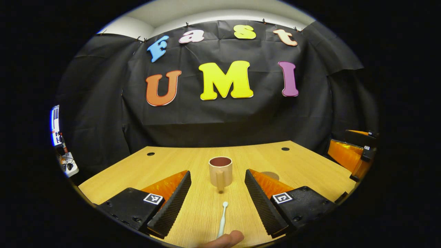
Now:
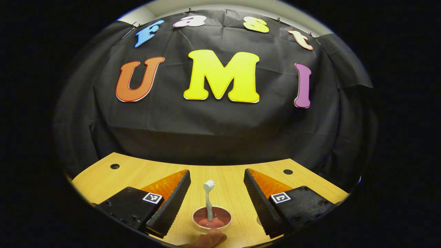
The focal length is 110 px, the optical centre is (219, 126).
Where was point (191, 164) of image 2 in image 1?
[209, 147]
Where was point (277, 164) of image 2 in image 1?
[277, 143]
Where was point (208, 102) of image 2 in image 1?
[218, 100]
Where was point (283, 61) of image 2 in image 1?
[269, 62]
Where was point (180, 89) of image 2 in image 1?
[197, 93]
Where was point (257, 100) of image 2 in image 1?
[251, 95]
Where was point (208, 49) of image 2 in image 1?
[212, 62]
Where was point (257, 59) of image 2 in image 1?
[248, 64]
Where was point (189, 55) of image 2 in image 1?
[199, 68]
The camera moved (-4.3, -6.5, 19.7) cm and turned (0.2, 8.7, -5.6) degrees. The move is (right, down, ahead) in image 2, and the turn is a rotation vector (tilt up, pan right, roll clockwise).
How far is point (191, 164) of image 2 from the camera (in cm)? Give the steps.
Match in image 1: (209, 147)
Lens distortion: too large to triangulate
Depth ~ 47.1 cm
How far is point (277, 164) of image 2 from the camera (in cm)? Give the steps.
Match in image 1: (277, 143)
Lens distortion: too large to triangulate
Depth ~ 48.7 cm
